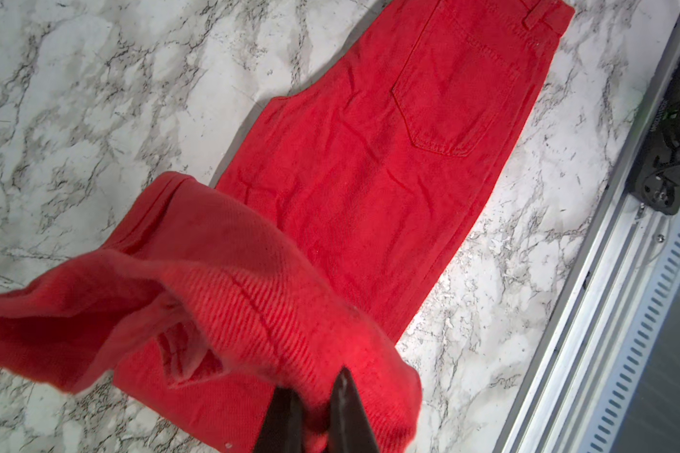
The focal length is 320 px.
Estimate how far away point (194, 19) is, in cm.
34.3
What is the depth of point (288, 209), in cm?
33.9
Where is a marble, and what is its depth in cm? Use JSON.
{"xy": [149, 19], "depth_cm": 33.6}
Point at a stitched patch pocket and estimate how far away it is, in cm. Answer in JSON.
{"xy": [451, 90], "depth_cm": 36.4}
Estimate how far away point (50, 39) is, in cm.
32.3
